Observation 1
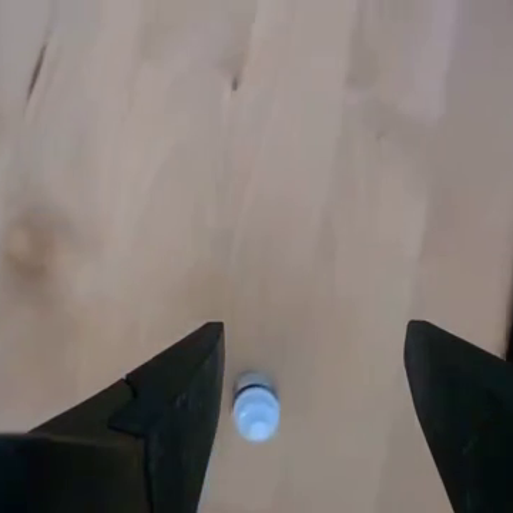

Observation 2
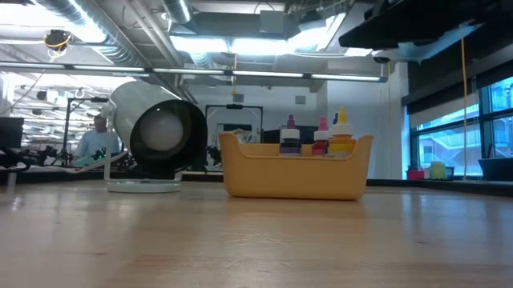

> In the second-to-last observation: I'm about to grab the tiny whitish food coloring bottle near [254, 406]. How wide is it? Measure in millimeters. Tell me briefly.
Just about 19 millimetres.
